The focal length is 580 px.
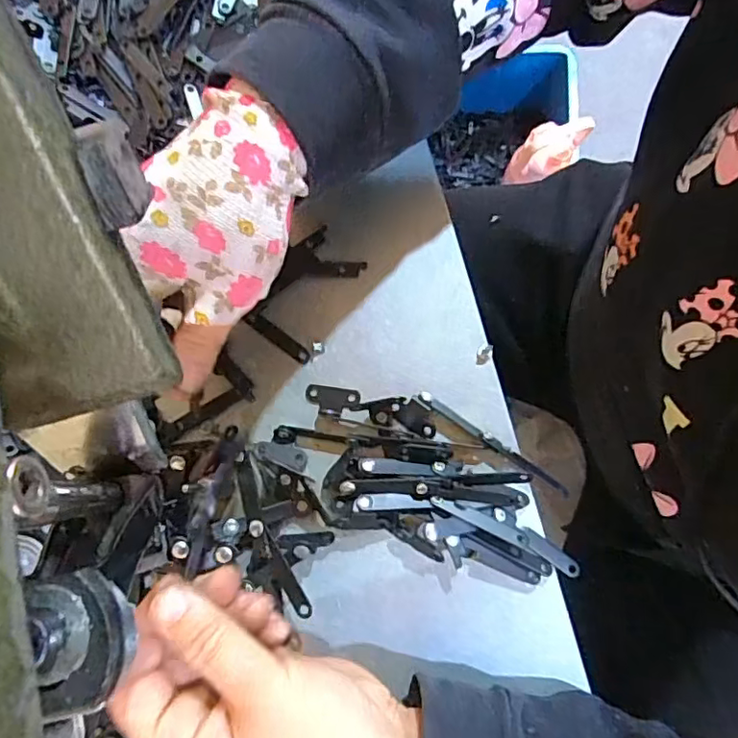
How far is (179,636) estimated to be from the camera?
21.8 cm

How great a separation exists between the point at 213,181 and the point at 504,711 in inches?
9.54

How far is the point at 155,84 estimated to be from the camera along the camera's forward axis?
353 millimetres

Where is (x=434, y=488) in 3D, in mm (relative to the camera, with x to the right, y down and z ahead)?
(33, 60, 289)

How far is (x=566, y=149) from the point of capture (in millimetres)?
870

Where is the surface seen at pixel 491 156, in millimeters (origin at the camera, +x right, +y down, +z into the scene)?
(244, -424, 1155)

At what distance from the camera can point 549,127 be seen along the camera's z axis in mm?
872

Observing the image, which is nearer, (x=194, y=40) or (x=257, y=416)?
(x=257, y=416)

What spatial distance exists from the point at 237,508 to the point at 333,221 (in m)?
0.166

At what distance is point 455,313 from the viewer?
0.319m

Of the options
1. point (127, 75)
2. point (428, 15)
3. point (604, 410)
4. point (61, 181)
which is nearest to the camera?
point (61, 181)

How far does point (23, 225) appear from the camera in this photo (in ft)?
0.415

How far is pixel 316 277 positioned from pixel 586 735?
25.1 cm

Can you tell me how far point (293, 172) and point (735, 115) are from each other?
0.595ft

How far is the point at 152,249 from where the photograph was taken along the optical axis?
218 millimetres

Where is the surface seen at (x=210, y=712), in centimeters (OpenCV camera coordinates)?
(-5.9, 12.8, 21.6)

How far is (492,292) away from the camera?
52.2cm

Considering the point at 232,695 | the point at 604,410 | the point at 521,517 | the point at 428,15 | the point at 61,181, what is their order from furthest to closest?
the point at 604,410 → the point at 521,517 → the point at 428,15 → the point at 232,695 → the point at 61,181

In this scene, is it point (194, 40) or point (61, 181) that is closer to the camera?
point (61, 181)

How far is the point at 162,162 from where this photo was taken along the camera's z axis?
0.740 feet

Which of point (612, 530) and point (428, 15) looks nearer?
point (428, 15)

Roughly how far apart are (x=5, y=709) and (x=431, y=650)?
24.9 cm

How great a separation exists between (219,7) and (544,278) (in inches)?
12.59
